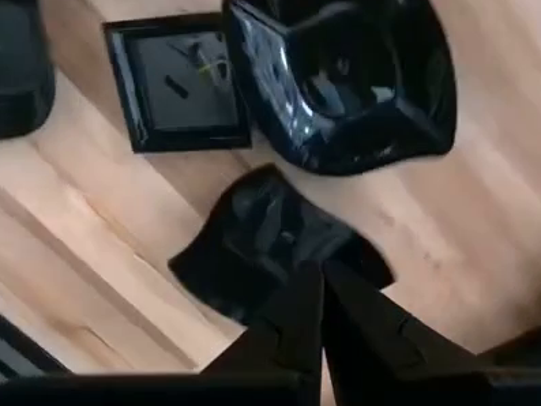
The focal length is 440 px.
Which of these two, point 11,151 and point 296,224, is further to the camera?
point 11,151

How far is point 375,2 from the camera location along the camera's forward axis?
16.5 cm

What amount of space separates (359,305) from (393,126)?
0.120 meters

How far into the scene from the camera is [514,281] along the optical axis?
23.6 cm

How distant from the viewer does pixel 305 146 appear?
0.632 feet

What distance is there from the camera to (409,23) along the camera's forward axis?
0.544 feet

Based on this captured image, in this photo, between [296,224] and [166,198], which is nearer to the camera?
[296,224]

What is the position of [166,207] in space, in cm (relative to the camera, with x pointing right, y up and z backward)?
(-5.9, -0.3, -25.5)

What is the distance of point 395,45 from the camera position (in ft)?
0.555

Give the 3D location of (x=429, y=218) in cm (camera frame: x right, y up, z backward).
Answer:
(8.2, -0.8, -22.6)

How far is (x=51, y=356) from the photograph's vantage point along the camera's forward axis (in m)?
0.338

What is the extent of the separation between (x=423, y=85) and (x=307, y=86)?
0.046m

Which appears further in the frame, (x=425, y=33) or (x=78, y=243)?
(x=78, y=243)

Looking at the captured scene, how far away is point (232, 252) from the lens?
0.229 meters

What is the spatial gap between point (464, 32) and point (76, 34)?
18.0 cm

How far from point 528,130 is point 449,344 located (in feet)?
0.556

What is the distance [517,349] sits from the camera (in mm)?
244
